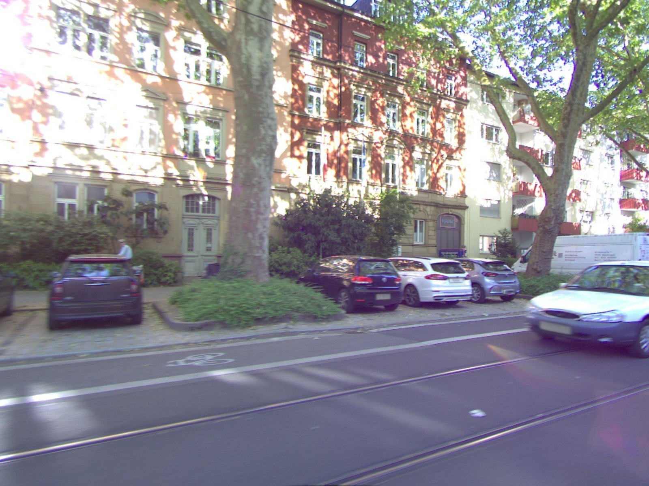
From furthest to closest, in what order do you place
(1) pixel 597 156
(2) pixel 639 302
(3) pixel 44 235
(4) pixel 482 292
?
(1) pixel 597 156 > (3) pixel 44 235 > (4) pixel 482 292 > (2) pixel 639 302

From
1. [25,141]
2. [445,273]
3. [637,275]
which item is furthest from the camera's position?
[25,141]

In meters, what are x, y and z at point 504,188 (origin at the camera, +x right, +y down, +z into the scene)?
(14.30, -4.18, 31.40)

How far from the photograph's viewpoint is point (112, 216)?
57.6 feet

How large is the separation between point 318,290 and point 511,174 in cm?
2986

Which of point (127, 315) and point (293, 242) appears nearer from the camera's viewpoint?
point (127, 315)

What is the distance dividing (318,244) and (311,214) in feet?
5.73

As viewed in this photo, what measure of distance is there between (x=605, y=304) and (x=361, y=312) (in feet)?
17.8

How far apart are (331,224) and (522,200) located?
21931 mm

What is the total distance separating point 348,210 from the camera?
20.1 metres

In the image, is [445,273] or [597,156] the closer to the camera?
[445,273]

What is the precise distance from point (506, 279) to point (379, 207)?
8983 mm

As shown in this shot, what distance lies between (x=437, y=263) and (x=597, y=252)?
8.90 metres

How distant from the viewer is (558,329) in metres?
6.58

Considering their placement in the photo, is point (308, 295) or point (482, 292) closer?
point (308, 295)

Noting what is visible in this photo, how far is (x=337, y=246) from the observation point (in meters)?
19.8

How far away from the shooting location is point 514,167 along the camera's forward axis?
33881 millimetres

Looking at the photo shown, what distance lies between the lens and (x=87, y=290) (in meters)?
7.84

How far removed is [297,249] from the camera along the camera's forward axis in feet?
65.4

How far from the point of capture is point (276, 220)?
20.6 metres

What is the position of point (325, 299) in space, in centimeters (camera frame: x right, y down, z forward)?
(3, 130, 953)

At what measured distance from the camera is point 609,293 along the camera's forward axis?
6.42 metres

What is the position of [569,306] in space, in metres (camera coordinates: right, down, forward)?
(4.02, 1.00, 6.46)
